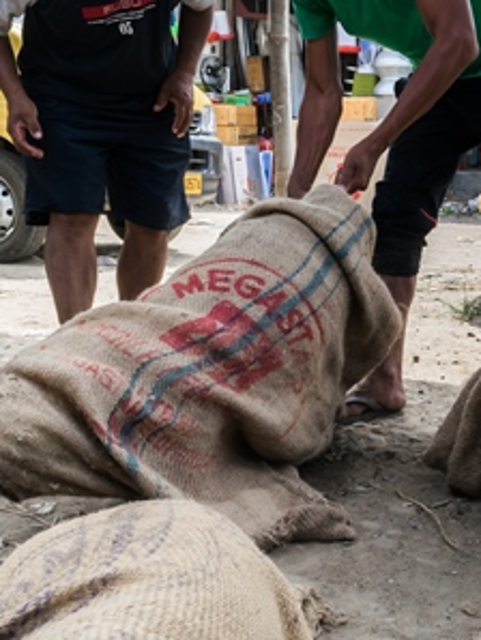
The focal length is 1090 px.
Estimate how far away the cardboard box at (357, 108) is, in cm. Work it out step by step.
Edges: (342, 109), (377, 109)
True size ≈ 38.2 cm
Apparent size = 377 - 342 = 35 px
Distance from the camera = focal length × true size / apparent size = 1090 × 38.2 / 35 = 1189.7 cm
